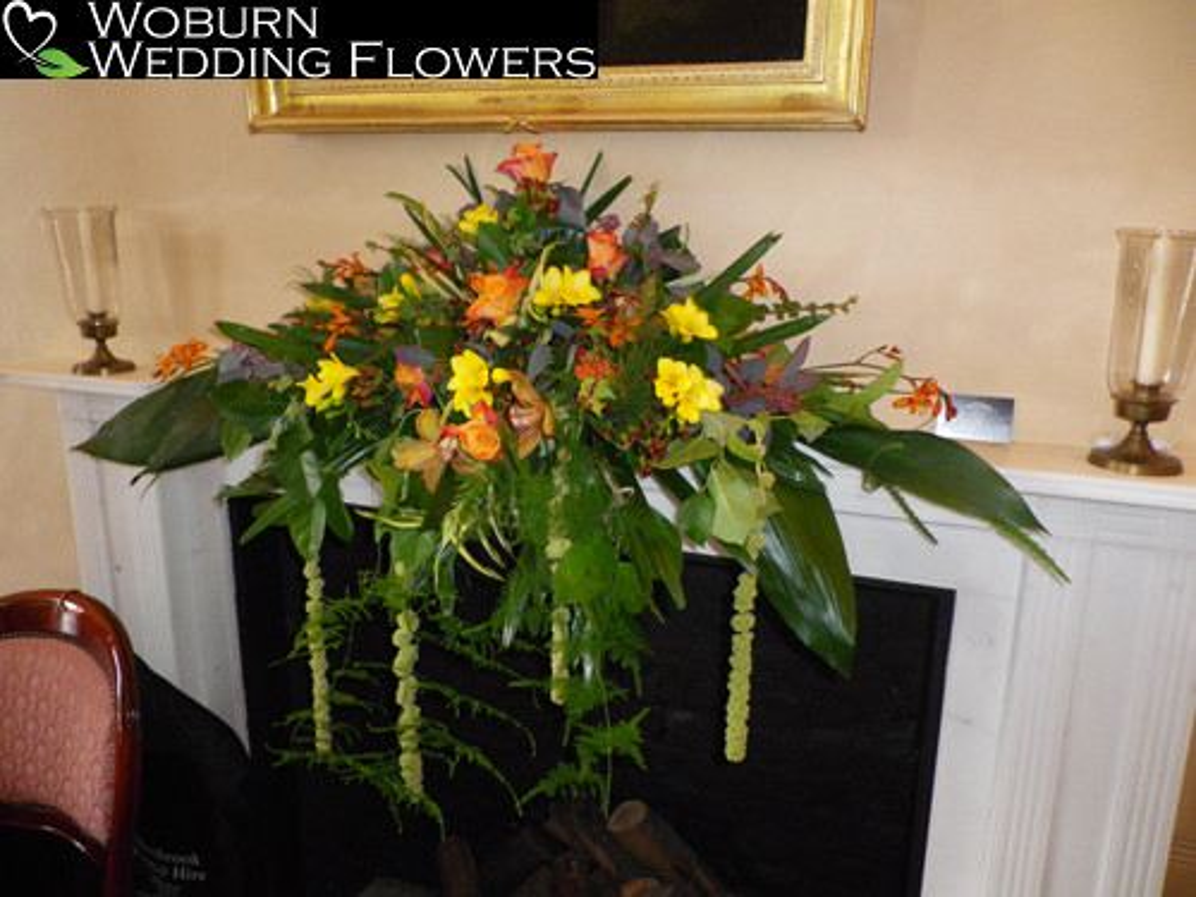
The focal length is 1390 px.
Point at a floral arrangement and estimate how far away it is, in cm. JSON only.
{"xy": [551, 460], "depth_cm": 158.9}
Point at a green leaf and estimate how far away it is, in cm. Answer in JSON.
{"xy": [938, 479], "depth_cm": 159.2}
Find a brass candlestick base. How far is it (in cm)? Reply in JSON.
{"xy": [1139, 438], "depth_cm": 162.0}
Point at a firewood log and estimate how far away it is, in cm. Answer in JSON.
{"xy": [592, 838], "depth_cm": 202.6}
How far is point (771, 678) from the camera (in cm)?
192.5
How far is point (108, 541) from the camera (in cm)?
229.8
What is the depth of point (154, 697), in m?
2.192
